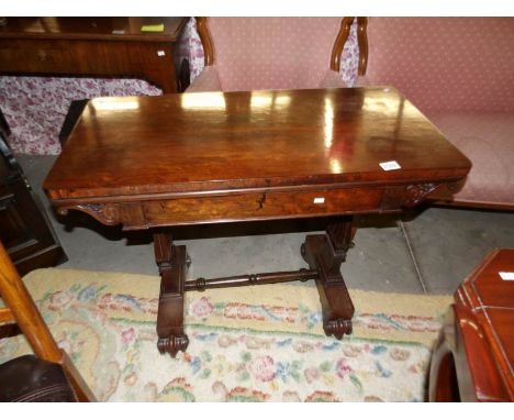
<question>How far do you reckon the wooden table leg at (x=170, y=295) is from the scroll foot at (x=172, y=344)? (Unit: metres) Tell me briefly.</question>
<answer>Somewhere around 0.12 m.</answer>
<question>Guess how far the scroll foot at (x=172, y=344) is from the lens. (Unit: metres) Tell me briefly.</question>
<answer>1.07 m or so.</answer>
